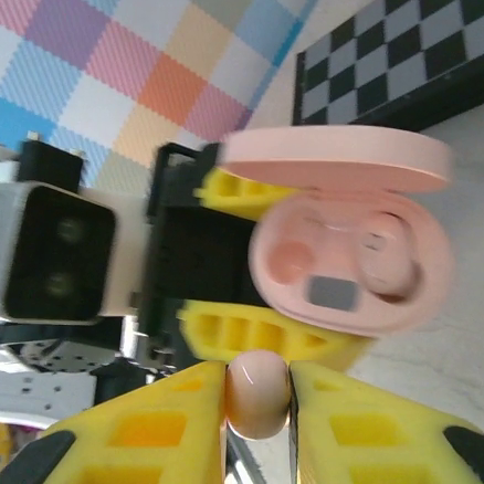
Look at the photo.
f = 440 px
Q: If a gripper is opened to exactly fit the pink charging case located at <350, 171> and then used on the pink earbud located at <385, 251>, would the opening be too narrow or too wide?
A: Too wide.
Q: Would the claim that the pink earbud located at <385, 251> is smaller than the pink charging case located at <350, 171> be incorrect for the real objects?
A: No.
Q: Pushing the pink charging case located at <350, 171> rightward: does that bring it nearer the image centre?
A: No.
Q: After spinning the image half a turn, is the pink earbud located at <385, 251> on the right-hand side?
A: No.
